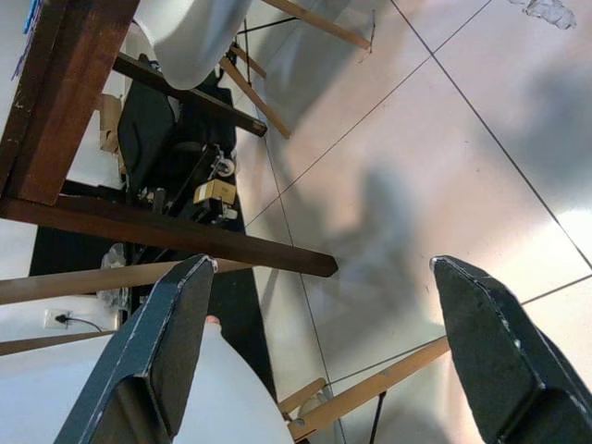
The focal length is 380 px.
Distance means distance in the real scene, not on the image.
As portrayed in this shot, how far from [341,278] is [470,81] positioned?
0.524m

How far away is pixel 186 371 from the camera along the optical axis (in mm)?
89

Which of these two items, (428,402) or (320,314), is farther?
(320,314)

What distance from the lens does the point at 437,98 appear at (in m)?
0.847

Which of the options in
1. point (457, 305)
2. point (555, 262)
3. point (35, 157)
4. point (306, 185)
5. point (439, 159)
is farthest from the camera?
point (306, 185)

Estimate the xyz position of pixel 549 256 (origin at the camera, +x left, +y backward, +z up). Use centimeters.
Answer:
(-41.8, -62.5, -6.8)

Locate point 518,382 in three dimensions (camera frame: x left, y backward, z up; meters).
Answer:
(-0.042, -0.072, -0.032)

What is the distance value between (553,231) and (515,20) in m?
0.434

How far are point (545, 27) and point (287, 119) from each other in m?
0.768

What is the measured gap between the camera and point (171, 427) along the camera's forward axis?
3.15 inches

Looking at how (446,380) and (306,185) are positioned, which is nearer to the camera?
(446,380)

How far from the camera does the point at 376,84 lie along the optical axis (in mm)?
997

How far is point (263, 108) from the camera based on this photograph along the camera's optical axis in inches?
47.88

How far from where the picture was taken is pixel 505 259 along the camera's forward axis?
2.211ft

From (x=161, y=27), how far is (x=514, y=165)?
858 mm

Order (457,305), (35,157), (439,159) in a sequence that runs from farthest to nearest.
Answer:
1. (439,159)
2. (35,157)
3. (457,305)

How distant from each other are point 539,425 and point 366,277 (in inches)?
32.49

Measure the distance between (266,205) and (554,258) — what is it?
0.840 m

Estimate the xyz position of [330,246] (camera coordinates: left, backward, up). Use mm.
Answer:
(-86, -992, -79)

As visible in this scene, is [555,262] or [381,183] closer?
[555,262]

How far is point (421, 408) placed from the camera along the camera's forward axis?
0.721 m

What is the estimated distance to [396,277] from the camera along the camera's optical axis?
0.822m

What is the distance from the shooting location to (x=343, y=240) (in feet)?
3.153
